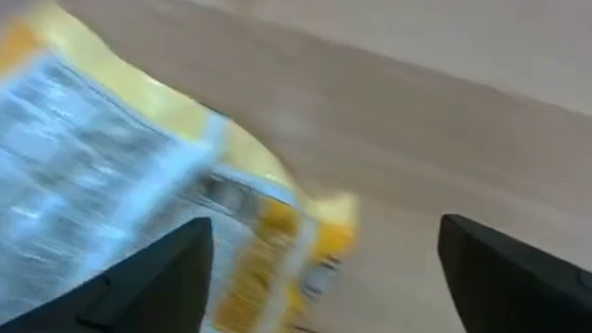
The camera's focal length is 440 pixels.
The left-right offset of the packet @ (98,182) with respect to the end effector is 0.06 meters to the left.
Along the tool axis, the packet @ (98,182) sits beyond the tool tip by 0.01 meters.
